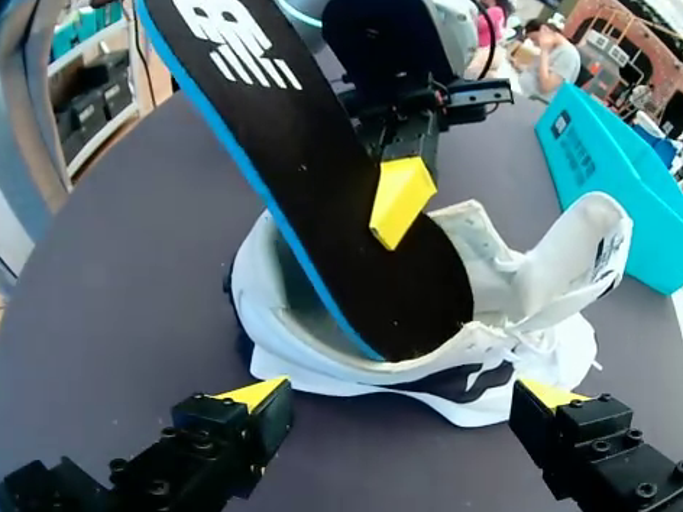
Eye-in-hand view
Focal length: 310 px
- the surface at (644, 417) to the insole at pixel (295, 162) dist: 45.0 centimetres
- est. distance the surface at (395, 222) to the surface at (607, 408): 10.8 centimetres
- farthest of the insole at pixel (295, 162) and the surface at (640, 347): The surface at (640, 347)
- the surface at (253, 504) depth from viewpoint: 14.7 centimetres
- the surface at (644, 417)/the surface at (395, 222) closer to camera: The surface at (395, 222)
